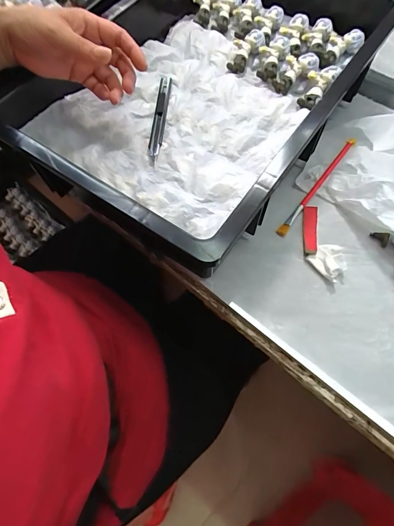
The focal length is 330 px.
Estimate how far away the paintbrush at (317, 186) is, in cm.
40.7
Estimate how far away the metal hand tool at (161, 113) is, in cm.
45.8
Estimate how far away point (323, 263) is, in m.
0.348
